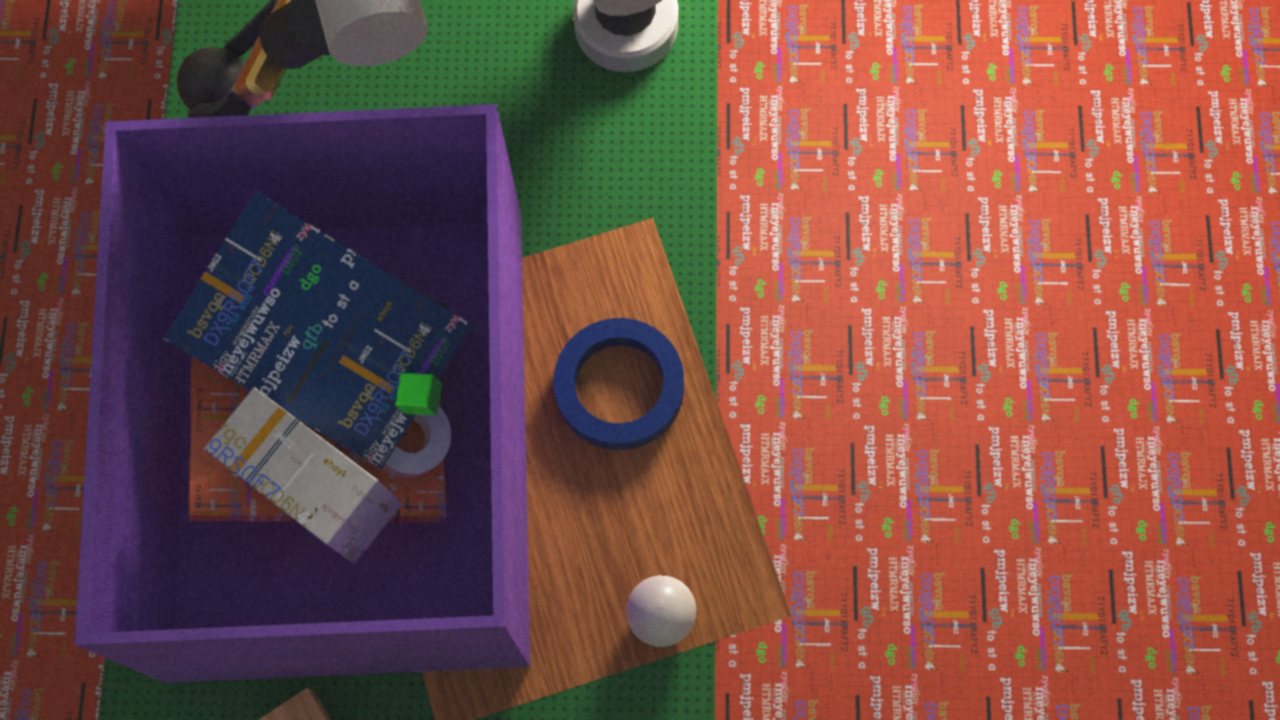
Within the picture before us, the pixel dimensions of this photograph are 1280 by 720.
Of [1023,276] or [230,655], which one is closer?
[230,655]

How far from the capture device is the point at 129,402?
131.2 cm

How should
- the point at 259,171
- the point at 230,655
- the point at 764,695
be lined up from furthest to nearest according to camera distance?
1. the point at 764,695
2. the point at 259,171
3. the point at 230,655

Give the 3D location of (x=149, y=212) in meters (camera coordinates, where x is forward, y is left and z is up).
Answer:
(1.387, 0.399, 0.120)

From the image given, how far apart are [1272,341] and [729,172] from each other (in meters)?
0.730

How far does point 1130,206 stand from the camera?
2241 millimetres

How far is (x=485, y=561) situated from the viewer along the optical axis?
1.420 m

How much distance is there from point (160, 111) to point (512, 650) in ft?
4.193

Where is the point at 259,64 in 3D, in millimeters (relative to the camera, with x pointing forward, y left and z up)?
(1327, 296, 230)

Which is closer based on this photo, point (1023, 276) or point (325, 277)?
point (325, 277)

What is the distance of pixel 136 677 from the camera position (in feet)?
4.595

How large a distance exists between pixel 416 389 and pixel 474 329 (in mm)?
192

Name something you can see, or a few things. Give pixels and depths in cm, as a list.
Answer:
- ball [207, 75]: 142.1 cm
- book [315, 328]: 131.5 cm

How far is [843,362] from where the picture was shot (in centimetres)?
218.4

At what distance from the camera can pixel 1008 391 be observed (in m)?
2.168

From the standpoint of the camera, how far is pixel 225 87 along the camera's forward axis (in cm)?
142.6

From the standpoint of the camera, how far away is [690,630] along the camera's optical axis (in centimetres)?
137.5

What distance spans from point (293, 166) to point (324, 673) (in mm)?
412
